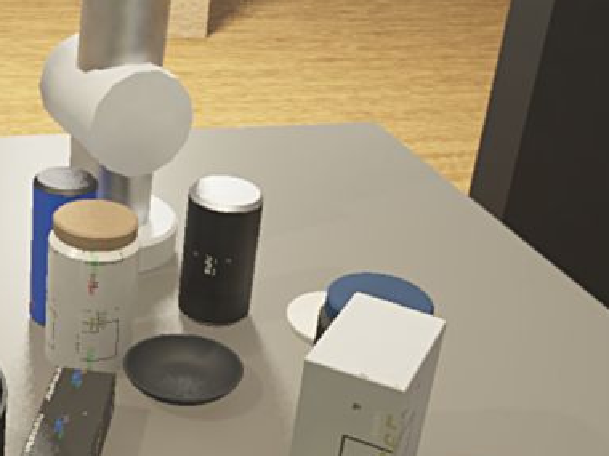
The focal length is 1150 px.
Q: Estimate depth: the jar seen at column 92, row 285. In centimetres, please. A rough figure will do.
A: Maybe 89 cm.
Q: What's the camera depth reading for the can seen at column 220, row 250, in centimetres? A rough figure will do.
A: Looks like 99 cm.
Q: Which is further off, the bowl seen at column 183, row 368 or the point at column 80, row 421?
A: That would be the bowl seen at column 183, row 368.
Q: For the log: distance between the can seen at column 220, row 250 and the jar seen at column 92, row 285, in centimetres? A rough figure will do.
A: Around 14 cm.
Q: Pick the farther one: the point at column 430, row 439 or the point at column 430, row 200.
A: It's the point at column 430, row 200.
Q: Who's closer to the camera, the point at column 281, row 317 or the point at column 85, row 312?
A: The point at column 85, row 312 is nearer the lens.
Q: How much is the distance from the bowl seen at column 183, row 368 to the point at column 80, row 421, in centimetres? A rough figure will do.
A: 15 cm
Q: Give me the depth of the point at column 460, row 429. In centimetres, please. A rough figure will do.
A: Its depth is about 93 cm.
